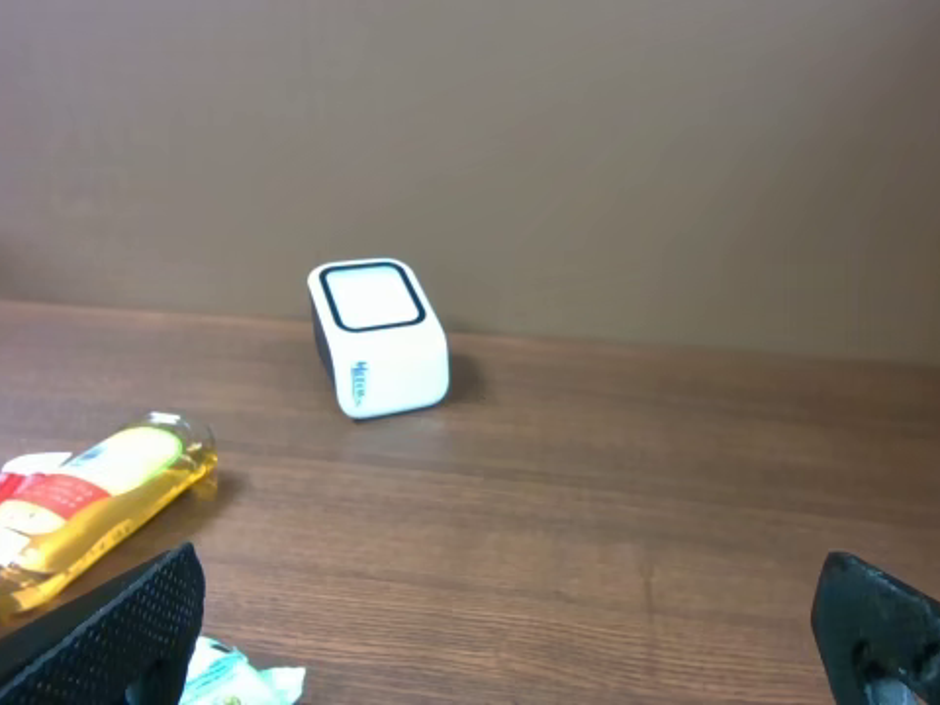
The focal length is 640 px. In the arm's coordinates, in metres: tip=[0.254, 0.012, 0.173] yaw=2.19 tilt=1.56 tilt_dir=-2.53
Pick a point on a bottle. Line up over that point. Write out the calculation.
Bottle: pixel (26, 545)
Going straight down, the gripper lands: below the picture
Gap right in the picture ≈ -0.220 m
Gap up in the picture ≈ 0.158 m
Picture right, in the arm's axes = (cos(yaw), sin(yaw)) = (cos(2.19), sin(2.19)) = (-0.580, 0.814)
Picture up, in the arm's axes = (-sin(yaw), cos(yaw)) = (-0.814, -0.580)
Move = gap right · picture right + gap up · picture up = -0.220 · (-0.580, 0.814) + 0.158 · (-0.814, -0.580) = (-0.001, -0.271) m
Goal = tip + move = (0.254, 0.012) + (-0.001, -0.271) = (0.253, -0.259) m
Length of the move = √((-0.001)² + (-0.271)²) = 0.271 m
Lined up before moving (within 0.02 m)? 0.271 ≥ 0.02, so no
